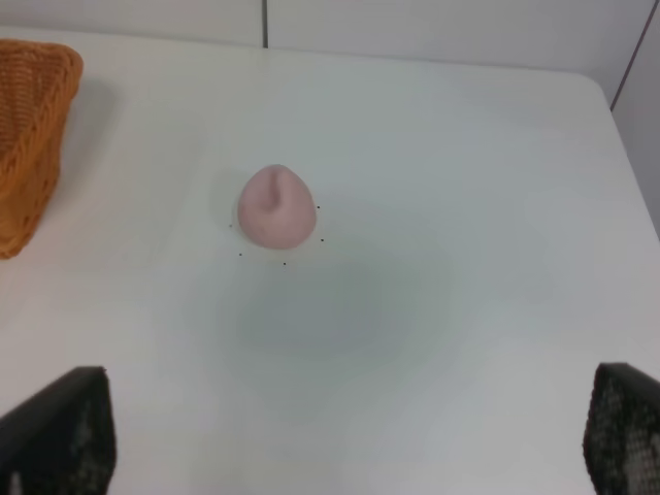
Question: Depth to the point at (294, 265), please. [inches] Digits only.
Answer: 19.4

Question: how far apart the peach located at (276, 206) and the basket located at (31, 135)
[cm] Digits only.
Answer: 18.1

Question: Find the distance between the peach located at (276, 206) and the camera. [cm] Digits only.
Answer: 48.9

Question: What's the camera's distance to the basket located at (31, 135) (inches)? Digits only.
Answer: 17.7

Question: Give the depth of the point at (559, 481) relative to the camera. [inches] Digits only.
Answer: 15.4

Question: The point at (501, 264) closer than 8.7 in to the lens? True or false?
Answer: false

